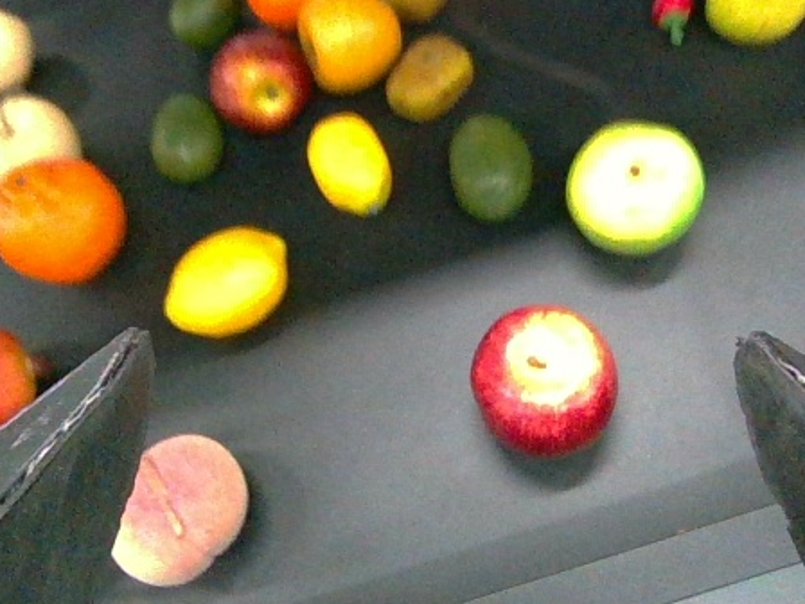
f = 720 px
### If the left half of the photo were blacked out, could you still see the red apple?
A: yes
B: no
A

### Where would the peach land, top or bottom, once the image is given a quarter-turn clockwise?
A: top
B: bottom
A

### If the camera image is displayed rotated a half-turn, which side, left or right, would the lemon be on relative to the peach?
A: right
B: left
B

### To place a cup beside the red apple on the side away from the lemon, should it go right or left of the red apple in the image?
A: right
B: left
A

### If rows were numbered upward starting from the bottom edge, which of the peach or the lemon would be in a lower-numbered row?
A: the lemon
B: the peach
B

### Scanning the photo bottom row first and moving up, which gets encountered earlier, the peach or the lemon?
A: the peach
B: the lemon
A

